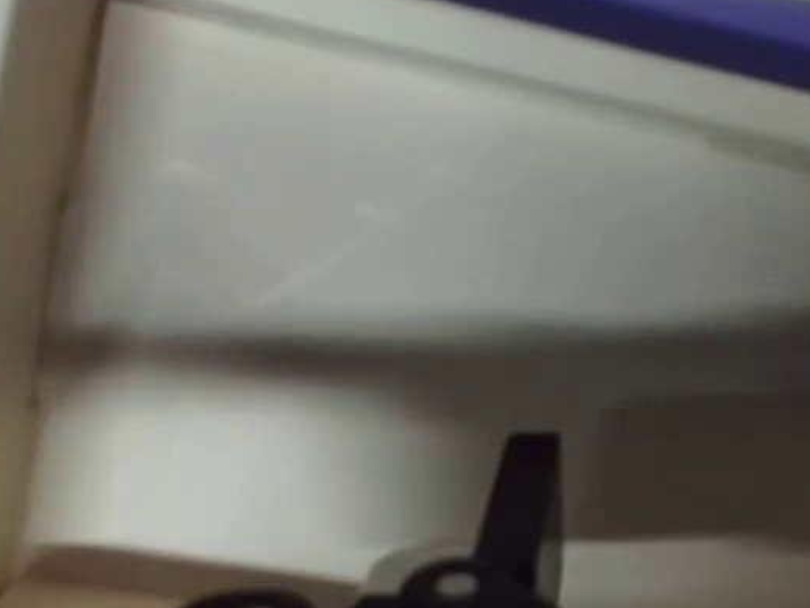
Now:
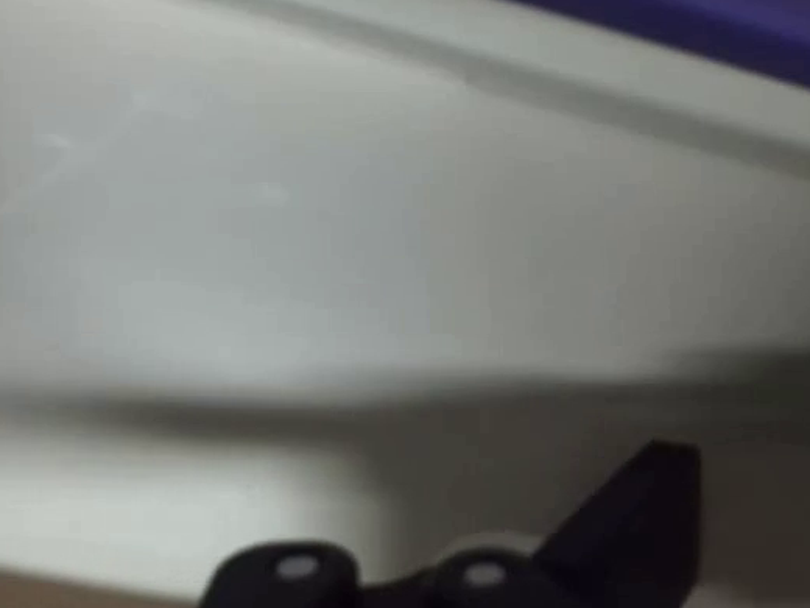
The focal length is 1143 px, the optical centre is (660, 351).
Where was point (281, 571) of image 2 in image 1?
on the gripper
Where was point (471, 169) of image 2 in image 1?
[710, 220]
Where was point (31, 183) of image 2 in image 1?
[342, 244]
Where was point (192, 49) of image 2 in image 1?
[477, 125]
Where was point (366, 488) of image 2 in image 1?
[616, 502]
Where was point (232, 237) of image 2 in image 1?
[507, 286]
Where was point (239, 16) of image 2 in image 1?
[517, 95]
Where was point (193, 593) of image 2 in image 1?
hidden
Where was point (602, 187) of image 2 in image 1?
out of view
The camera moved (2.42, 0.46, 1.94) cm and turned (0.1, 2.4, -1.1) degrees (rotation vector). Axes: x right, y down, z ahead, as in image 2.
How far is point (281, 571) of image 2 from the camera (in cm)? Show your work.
Same point in image 1: it moves with the camera, so can't triangulate
Estimated depth ≈ 11.4 cm
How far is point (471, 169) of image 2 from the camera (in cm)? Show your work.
Same point in image 1: (710, 220)
Lens distortion: small
Without the rotation = (710, 220) rotated by (-0.1, -2.4, 1.1) degrees = (665, 223)
Shift in x = 665 − 471 = 194 px
Pixels from centre = 665 − 660 = 5 px
Depth = (focal length × move right − pixels from centre × move ahead) ÷ shift = (1143 × 2.42 − 5 × 1.94) ÷ 194 = (2766.06 − 9.7) ÷ 194 = 2756.36 ÷ 194 = 14.2 cm
